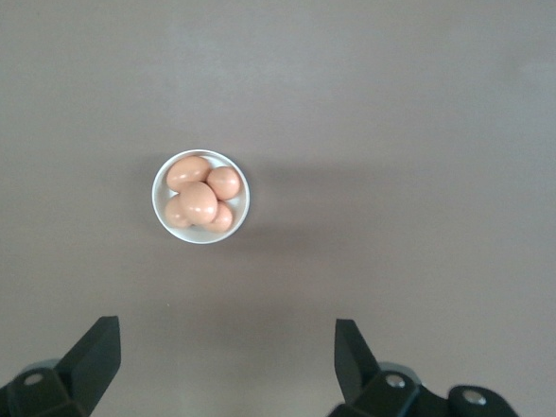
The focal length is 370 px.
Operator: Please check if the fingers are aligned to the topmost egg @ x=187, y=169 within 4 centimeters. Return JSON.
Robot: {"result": false}
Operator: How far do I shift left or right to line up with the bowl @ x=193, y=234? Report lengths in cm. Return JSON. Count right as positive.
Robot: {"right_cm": -6.6}
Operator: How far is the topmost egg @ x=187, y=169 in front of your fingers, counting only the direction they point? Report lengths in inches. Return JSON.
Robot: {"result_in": 11.7}
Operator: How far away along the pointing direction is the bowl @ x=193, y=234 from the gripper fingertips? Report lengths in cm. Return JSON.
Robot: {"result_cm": 30.4}
